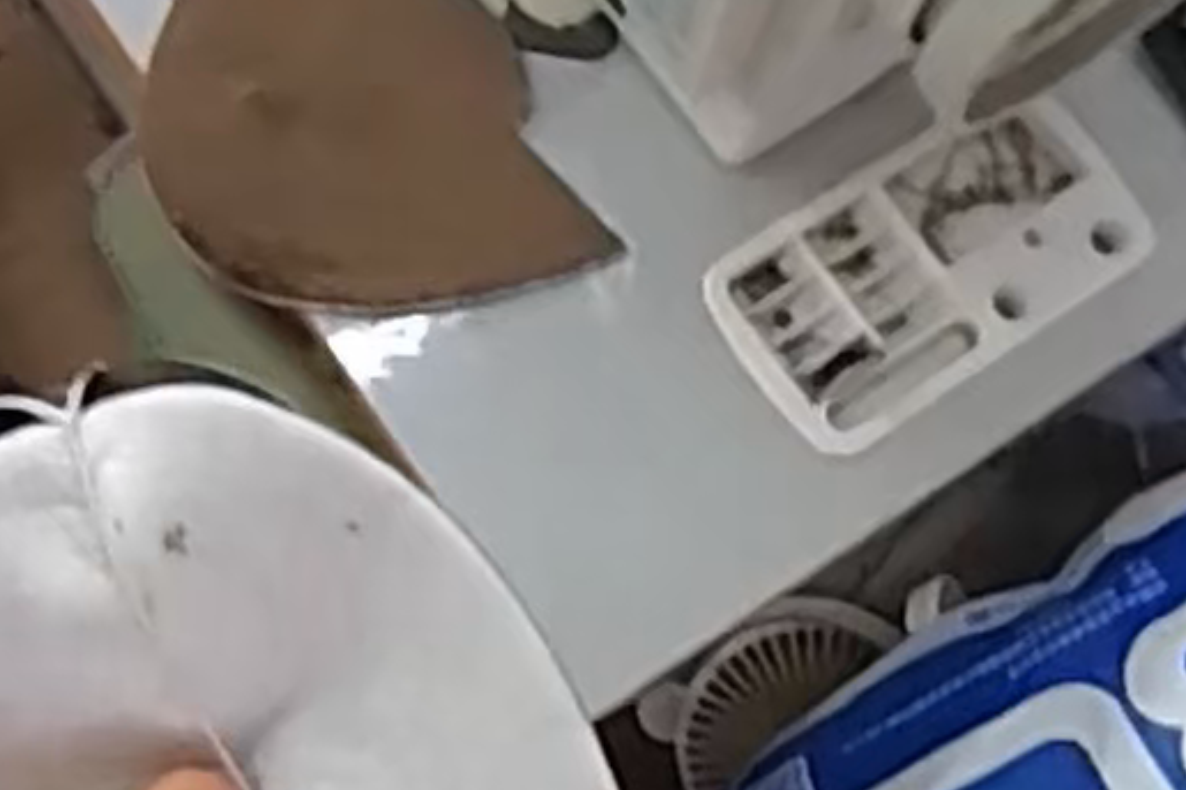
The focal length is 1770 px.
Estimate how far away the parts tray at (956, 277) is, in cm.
61.8
